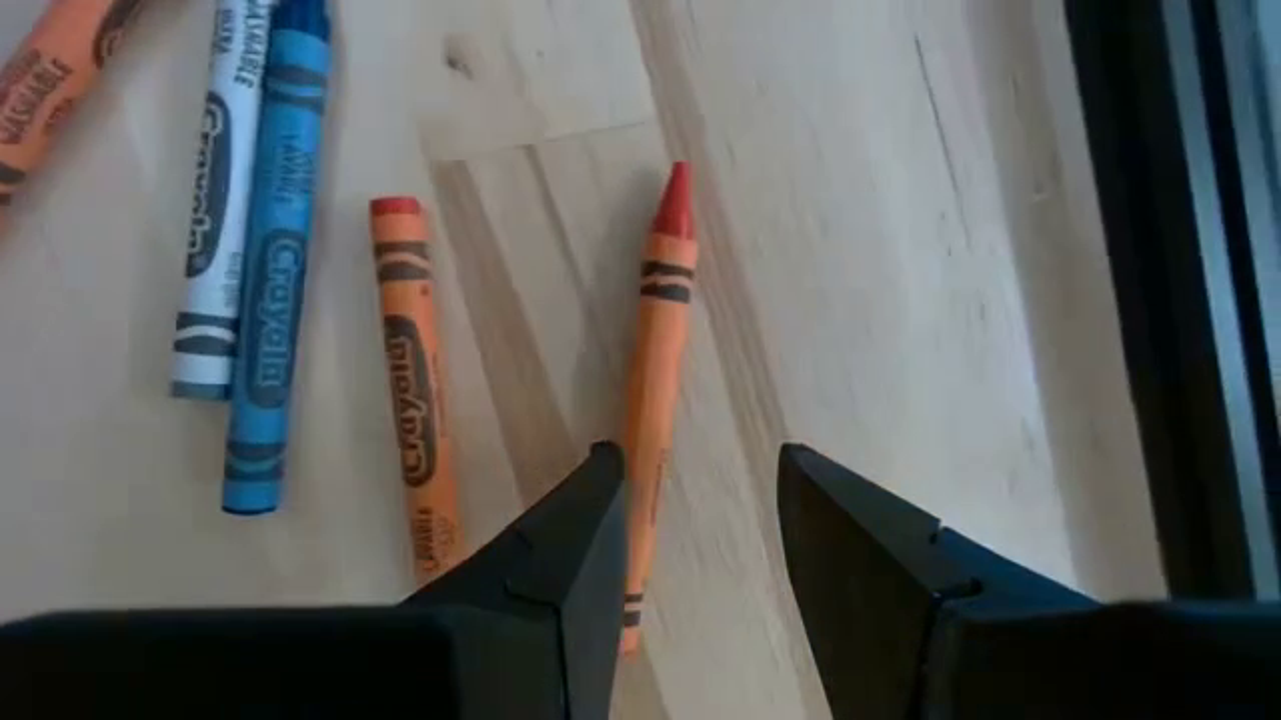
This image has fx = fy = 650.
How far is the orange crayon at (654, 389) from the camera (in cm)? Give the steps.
Actual size: about 9.2 cm
Edges: (622, 654), (682, 161)
Apparent size = sqrt((682 - 622)^2 + (654 - 161)^2) = 497 px
Distance = focal length * actual size / apparent size = 650 * 9.2 / 497 = 12.0 cm
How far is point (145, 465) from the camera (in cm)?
10.6
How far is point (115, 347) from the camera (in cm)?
10.4
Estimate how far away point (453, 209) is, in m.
0.114
